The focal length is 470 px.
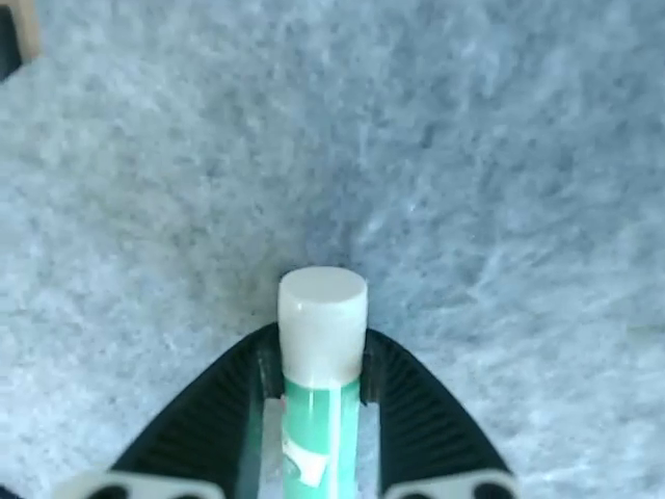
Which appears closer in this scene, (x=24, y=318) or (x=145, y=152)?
(x=145, y=152)

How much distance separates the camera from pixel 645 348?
0.372 ft

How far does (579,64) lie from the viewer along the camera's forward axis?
87 mm

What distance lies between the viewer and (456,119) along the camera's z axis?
93mm

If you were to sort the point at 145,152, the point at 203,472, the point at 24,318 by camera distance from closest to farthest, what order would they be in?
1. the point at 203,472
2. the point at 145,152
3. the point at 24,318

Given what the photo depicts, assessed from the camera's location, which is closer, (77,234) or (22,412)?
(77,234)

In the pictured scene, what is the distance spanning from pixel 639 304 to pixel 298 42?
0.094 m

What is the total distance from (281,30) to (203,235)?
1.89 inches

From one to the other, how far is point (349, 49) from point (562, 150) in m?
0.047

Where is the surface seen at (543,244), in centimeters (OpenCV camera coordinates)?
(4.4, -0.1, 10.4)

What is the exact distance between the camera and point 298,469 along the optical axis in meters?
0.115

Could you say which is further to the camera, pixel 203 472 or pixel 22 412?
pixel 22 412

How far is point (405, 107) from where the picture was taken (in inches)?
3.65

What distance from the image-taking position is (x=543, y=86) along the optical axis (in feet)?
0.293

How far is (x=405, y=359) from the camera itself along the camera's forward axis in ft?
0.342

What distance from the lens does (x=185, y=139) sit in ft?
0.324

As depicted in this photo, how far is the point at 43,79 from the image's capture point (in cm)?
9.5

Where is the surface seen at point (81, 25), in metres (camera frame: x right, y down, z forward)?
(-0.051, -0.043, 0.090)

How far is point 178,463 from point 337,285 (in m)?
0.044

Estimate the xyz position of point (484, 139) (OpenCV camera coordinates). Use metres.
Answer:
(0.028, -0.022, 0.094)

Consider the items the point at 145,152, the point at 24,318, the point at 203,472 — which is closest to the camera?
the point at 203,472

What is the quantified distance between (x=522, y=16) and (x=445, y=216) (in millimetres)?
40

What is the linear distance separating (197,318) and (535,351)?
85 mm
